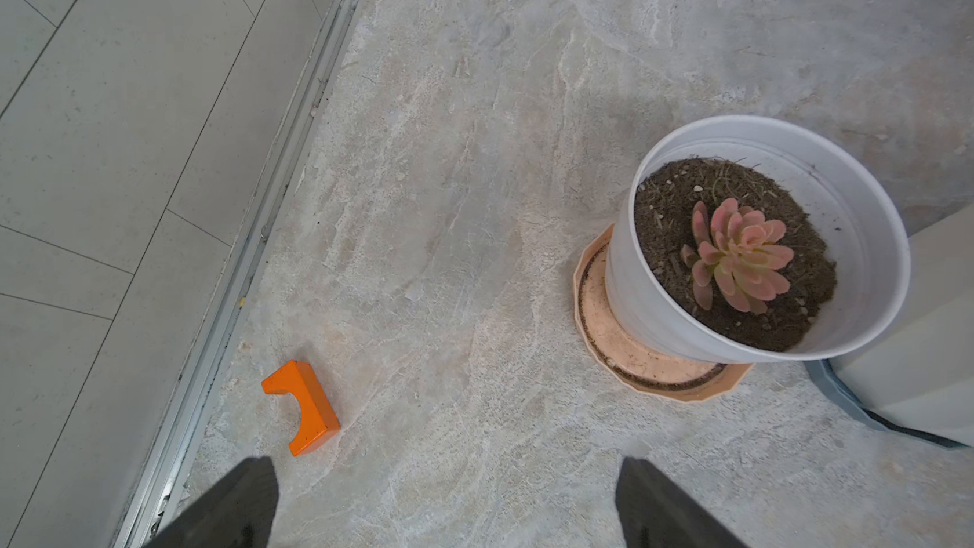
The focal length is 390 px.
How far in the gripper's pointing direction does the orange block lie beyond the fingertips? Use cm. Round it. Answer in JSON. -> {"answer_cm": 16}
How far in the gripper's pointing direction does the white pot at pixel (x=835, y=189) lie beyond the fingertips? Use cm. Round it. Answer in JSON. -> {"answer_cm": 15}
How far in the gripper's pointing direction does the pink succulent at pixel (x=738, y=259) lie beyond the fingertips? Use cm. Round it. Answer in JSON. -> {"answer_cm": 13}
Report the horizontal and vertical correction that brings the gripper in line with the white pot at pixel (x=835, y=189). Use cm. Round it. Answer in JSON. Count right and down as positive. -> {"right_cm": 22, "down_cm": -2}
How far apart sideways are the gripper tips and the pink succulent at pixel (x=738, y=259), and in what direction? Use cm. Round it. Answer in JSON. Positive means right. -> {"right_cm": 17}
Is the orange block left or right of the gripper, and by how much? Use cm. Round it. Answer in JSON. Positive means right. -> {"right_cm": -11}
